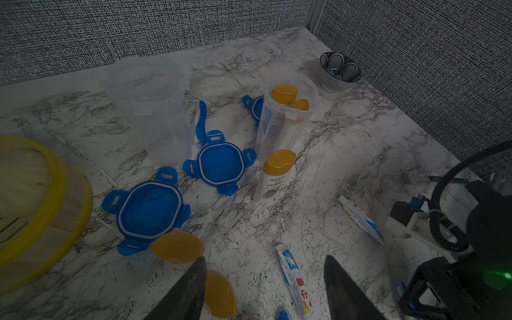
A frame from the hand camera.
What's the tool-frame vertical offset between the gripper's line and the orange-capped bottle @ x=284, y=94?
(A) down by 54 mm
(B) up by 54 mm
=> B
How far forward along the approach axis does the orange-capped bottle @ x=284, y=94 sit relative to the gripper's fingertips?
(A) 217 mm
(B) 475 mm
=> A
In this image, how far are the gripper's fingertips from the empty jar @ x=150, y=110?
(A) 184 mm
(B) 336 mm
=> A
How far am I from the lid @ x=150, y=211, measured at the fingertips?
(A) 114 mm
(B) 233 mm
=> B
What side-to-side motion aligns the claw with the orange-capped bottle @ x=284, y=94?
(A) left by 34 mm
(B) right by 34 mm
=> B
